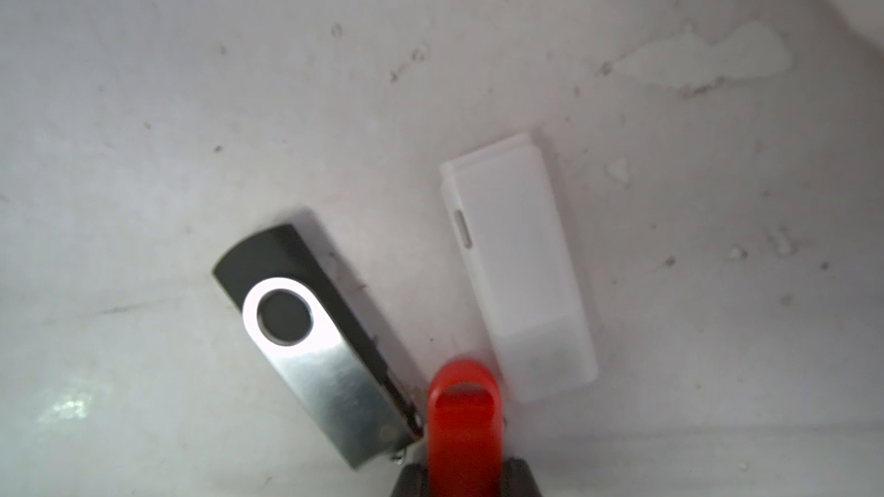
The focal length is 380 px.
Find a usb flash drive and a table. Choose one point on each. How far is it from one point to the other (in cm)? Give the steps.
Usb flash drive: at (462, 433), depth ≈ 8.4 cm
Table: at (689, 288), depth ≈ 8.5 cm
Difference across the image ≈ 5.9 cm
Depth difference = 8.5 − 8.4 = 0.1 cm
Straight-line distance = √(difference across the image² + depth difference²) = √(5.9² + 0.1²) = 5.9 cm
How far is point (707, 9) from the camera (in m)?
0.072
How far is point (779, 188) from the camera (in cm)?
8.0
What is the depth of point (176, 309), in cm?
8.6
